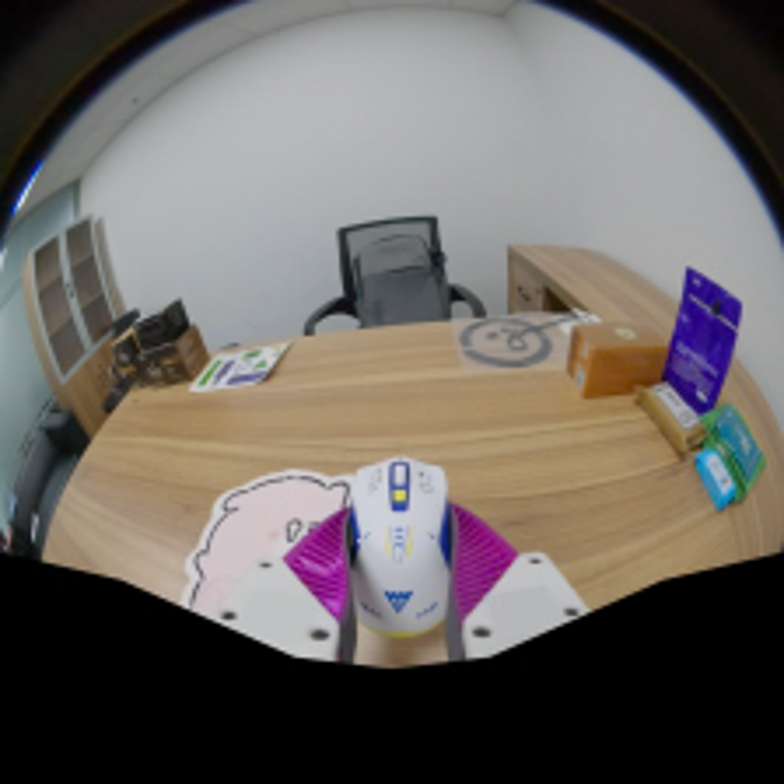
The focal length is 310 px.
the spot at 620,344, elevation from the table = 0.076m
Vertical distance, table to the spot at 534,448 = 0.000m
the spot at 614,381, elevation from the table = 0.025m
